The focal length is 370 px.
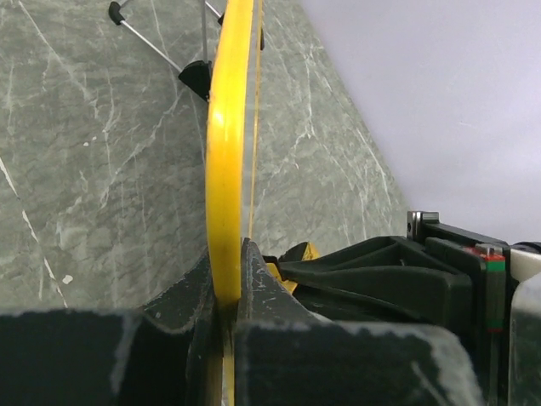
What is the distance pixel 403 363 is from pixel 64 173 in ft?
1.066

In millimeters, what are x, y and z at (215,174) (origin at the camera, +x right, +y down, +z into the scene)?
(-10, -5, 67)

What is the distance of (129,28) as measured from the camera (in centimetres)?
40.4

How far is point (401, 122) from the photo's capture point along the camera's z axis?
720 millimetres

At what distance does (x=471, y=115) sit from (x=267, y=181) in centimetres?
41.3

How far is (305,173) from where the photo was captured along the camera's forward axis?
1.720 feet

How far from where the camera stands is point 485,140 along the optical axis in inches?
25.35

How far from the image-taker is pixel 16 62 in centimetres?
30.5

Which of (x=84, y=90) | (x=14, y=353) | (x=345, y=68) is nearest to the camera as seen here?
(x=14, y=353)

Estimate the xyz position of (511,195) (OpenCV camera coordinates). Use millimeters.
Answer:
(411, -13, 642)

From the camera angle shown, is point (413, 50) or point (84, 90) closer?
point (84, 90)

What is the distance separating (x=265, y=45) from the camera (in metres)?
0.587

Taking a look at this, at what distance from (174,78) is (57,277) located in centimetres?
25.9

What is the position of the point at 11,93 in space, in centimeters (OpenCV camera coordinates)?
(-21.5, -9.1, 29.3)

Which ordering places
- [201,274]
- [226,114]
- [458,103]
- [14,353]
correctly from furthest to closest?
1. [458,103]
2. [201,274]
3. [226,114]
4. [14,353]

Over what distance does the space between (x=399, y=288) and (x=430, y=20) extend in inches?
24.86

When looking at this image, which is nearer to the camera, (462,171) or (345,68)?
(462,171)

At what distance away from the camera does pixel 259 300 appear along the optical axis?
8.5 cm

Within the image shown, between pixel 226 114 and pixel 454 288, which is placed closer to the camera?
pixel 226 114

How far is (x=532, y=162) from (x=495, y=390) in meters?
0.596

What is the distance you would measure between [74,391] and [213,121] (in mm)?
49

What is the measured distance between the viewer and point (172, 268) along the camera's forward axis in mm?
331

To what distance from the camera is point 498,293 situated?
0.142 m
